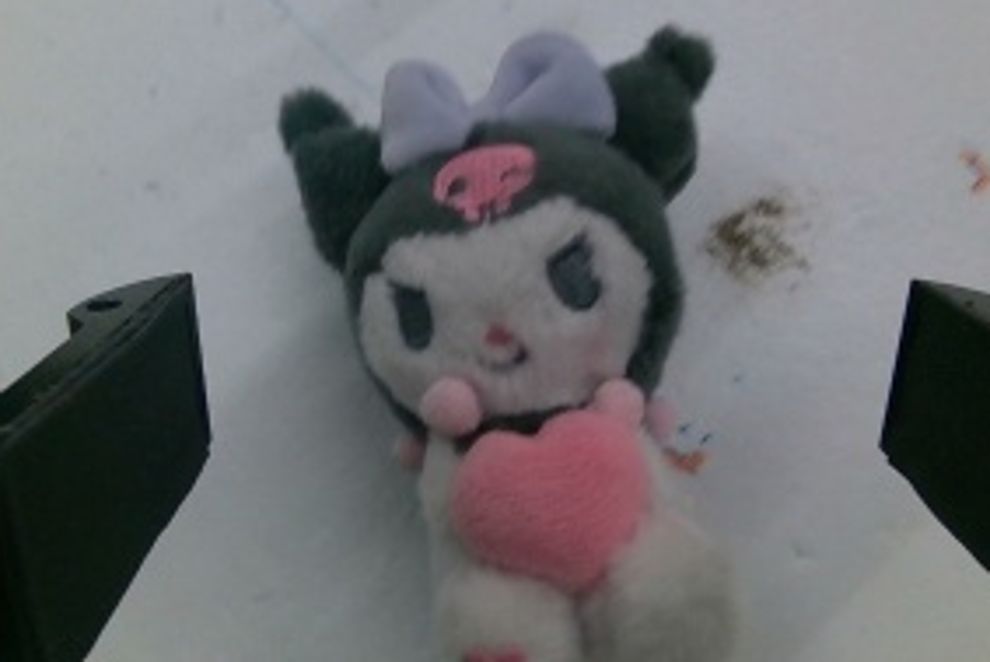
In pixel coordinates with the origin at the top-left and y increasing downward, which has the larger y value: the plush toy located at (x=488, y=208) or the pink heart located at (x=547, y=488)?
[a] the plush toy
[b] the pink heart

b

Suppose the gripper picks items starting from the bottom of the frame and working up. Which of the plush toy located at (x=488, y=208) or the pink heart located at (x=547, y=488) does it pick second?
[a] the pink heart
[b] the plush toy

b

